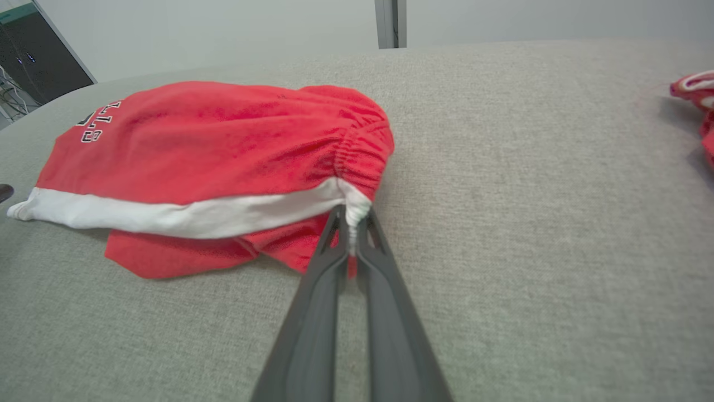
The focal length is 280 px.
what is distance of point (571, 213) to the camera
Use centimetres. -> 13.4
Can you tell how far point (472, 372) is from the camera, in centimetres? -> 9.9
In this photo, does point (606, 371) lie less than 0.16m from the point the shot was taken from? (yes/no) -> Yes
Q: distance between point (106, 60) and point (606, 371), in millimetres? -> 1255
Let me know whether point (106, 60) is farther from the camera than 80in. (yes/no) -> No
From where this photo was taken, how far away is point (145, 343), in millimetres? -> 125
